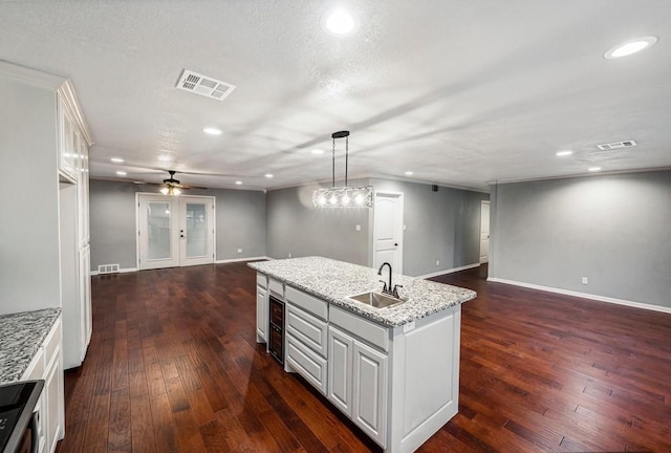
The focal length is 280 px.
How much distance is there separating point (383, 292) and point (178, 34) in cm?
208

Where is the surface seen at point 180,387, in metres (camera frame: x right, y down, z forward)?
(-1.37, 1.42, 2.48)

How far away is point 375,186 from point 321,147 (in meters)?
2.49

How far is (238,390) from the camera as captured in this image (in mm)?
2449

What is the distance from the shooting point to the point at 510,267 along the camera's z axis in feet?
20.7

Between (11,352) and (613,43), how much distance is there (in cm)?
316

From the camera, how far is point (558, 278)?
5641 mm

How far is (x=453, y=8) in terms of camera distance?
1.14 metres

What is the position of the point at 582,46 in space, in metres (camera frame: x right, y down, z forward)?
(1.20, -0.88, 1.37)

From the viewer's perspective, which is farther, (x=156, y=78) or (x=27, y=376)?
(x=156, y=78)

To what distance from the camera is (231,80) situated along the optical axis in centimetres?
177

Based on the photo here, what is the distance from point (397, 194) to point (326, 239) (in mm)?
1976

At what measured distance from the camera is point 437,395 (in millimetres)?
2025

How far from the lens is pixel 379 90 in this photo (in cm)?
188

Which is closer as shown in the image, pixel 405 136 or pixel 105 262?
pixel 405 136

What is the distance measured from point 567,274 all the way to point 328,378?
5700mm

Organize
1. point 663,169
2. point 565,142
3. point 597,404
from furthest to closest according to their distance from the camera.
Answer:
point 663,169
point 565,142
point 597,404

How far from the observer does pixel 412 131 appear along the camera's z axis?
9.05ft

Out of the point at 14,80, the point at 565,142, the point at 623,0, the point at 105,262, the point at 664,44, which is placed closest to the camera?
the point at 623,0

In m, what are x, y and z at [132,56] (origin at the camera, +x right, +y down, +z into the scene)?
(-1.09, -0.92, 1.51)

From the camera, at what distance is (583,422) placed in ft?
6.91

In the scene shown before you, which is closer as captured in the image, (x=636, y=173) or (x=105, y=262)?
(x=636, y=173)

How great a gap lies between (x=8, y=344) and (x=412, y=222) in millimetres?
6175
